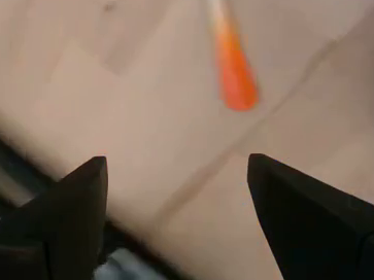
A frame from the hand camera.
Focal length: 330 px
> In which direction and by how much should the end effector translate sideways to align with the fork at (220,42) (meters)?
0.040 meters right.
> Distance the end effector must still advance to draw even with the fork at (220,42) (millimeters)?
123 millimeters.
